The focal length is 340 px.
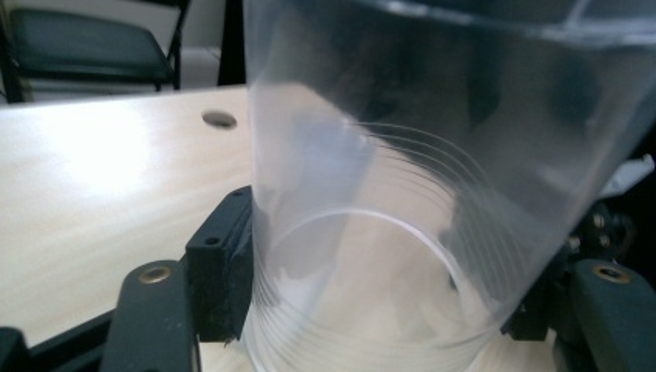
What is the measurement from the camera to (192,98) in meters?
0.512

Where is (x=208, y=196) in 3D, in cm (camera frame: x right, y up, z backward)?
(-13.1, -1.1, -36.7)

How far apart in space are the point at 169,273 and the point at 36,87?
5.155ft

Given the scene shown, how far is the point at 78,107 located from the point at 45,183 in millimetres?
142

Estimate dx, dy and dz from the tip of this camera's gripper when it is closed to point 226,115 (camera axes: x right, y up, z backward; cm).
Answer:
(-16.4, 11.5, -39.6)

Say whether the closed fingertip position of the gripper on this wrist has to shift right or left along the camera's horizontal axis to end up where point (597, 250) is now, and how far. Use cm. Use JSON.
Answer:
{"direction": "right", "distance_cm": 21.2}

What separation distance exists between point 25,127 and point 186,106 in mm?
187

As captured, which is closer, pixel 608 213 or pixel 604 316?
pixel 604 316

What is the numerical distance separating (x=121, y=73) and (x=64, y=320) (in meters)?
0.962

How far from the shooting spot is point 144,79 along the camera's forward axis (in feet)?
3.385

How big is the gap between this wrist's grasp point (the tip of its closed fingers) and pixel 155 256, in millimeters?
245

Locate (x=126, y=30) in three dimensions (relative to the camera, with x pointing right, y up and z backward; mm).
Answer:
(-701, 541, -1155)

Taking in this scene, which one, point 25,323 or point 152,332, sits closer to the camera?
point 152,332

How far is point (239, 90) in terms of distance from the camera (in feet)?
1.925

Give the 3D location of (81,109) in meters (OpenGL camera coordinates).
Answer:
(-0.301, 0.094, -0.406)

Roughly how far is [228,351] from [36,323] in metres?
0.128

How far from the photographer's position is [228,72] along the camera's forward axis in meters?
1.475

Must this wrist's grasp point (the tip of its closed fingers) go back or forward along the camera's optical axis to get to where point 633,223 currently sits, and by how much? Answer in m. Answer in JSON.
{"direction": "forward", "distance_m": 0.146}

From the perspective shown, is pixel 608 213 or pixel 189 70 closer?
pixel 608 213

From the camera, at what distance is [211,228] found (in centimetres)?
7.6

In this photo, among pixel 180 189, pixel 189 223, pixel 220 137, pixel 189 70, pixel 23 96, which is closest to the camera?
pixel 189 223

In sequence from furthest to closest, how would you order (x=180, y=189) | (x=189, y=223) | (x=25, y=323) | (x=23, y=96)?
(x=23, y=96), (x=180, y=189), (x=189, y=223), (x=25, y=323)

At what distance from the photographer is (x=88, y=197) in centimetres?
31.4

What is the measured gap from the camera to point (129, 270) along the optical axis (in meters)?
0.274

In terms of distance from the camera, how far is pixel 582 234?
0.277 meters

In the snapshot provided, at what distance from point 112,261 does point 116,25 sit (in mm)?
1212

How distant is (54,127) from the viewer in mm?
368
